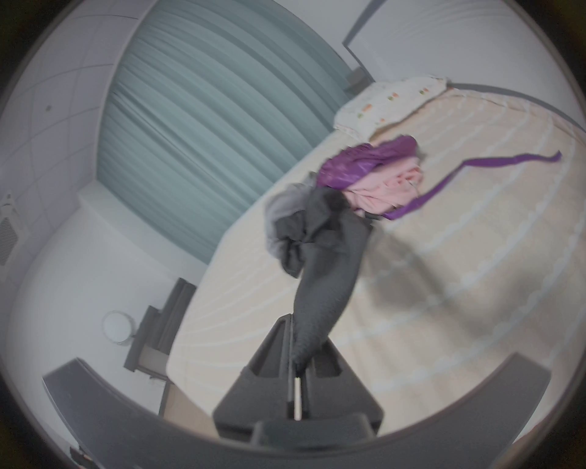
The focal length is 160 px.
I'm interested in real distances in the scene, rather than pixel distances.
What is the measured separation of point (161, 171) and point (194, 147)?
0.619m

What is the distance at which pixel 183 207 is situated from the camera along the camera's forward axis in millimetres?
1875

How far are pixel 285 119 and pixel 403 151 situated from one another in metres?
1.322

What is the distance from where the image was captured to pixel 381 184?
0.926ft

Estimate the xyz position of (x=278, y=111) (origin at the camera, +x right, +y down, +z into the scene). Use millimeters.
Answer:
(-120, -1085, 1172)

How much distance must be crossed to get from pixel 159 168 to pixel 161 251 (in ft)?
4.495

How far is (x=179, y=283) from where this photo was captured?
84.71 inches

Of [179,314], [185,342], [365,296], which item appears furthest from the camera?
[179,314]

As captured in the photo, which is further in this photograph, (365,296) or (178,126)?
(178,126)

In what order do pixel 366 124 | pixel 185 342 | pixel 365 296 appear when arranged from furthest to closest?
pixel 185 342, pixel 366 124, pixel 365 296

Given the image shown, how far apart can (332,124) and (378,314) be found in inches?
60.47

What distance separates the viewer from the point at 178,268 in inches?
89.17

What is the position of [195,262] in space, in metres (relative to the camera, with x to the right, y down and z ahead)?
(-1.734, 0.495, 2.546)

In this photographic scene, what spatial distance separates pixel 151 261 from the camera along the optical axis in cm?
203.1

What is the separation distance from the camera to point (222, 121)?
121.5 centimetres

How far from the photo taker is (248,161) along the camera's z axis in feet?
4.876

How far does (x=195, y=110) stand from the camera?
1120mm

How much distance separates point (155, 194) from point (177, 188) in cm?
45.1

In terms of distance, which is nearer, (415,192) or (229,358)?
(415,192)

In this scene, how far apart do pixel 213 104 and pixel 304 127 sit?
87.5 centimetres

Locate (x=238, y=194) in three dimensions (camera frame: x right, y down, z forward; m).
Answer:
(-0.617, -0.468, 1.735)

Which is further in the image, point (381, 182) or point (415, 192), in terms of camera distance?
point (381, 182)

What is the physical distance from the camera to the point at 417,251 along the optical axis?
204 millimetres
